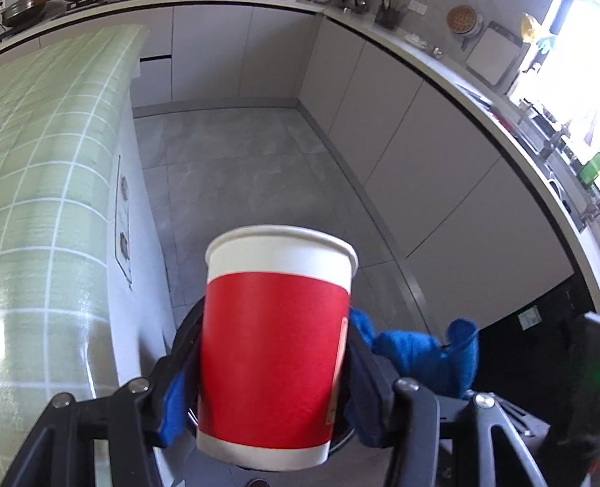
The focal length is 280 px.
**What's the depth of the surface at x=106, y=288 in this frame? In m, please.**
0.118 m

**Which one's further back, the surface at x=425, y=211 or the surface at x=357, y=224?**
The surface at x=357, y=224

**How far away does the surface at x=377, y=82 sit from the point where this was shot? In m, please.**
1.127 m

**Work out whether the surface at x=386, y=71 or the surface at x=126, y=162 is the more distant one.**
The surface at x=386, y=71

